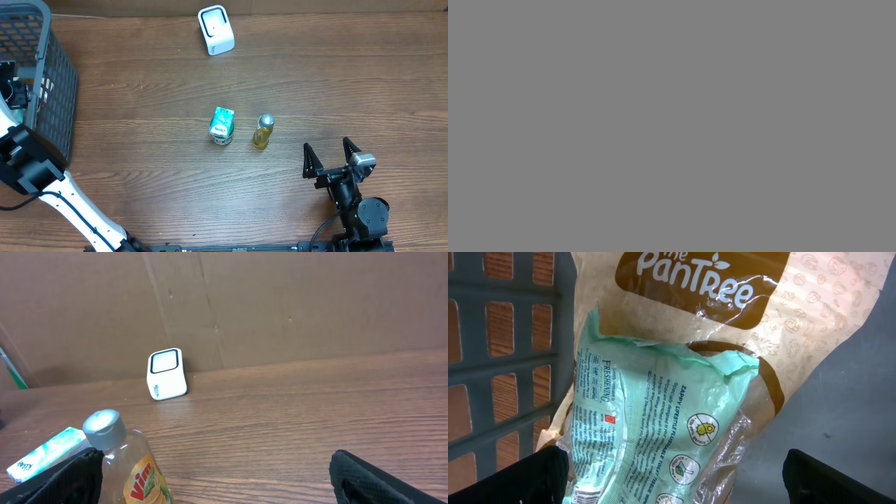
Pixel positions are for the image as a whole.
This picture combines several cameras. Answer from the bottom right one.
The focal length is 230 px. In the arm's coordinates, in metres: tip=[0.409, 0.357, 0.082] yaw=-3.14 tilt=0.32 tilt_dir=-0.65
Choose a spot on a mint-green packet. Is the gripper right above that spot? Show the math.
Mint-green packet: pixel (657, 426)
Spot straight below the gripper: (670, 459)
Error right in the image ≈ -0.006 m
Error up in the image ≈ 0.014 m
Image right, in the arm's axes = (cos(yaw), sin(yaw)) = (cos(-3.14), sin(-3.14)) = (-1.000, -0.002)
Image up, in the arm's axes = (-sin(yaw), cos(yaw)) = (0.002, -1.000)
Move = error right × image right + error up × image up = -0.006 × (-1.000, -0.002) + 0.014 × (0.002, -1.000) = (0.006, -0.014) m
Goal = tip + move = (0.409, 0.357) + (0.006, -0.014) = (0.415, 0.343) m
Distance to move = √(0.006² + (-0.014)²) = 0.015 m
Lined up (within 0.02 m)? 0.015 < 0.02, so yes
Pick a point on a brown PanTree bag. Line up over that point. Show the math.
Brown PanTree bag: pixel (798, 335)
Spot straight below the gripper: (670, 459)
Error right in the image ≈ 0.050 m
Error up in the image ≈ 0.050 m
Image right, in the arm's axes = (cos(yaw), sin(yaw)) = (cos(-3.14), sin(-3.14)) = (-1.000, -0.002)
Image up, in the arm's axes = (-sin(yaw), cos(yaw)) = (0.002, -1.000)
Move = error right × image right + error up × image up = 0.050 × (-1.000, -0.002) + 0.050 × (0.002, -1.000) = (-0.050, -0.050) m
Goal = tip + move = (0.409, 0.357) + (-0.050, -0.050) = (0.359, 0.307) m
Distance to move = √((-0.050)² + (-0.050)²) = 0.071 m
Lined up already (within 0.02 m)? 0.071 ≥ 0.02, so no
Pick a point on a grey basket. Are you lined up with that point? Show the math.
Grey basket: pixel (511, 363)
Spot straight below the gripper: (670, 459)
Error right in the image ≈ -0.088 m
Error up in the image ≈ 0.034 m
Image right, in the arm's axes = (cos(yaw), sin(yaw)) = (cos(-3.14), sin(-3.14)) = (-1.000, -0.002)
Image up, in the arm's axes = (-sin(yaw), cos(yaw)) = (0.002, -1.000)
Move = error right × image right + error up × image up = -0.088 × (-1.000, -0.002) + 0.034 × (0.002, -1.000) = (0.088, -0.034) m
Goal = tip + move = (0.409, 0.357) + (0.088, -0.034) = (0.497, 0.323) m
Distance to move = √(0.088² + (-0.034)²) = 0.094 m
Lined up (within 0.02 m)? 0.094 ≥ 0.02, so no
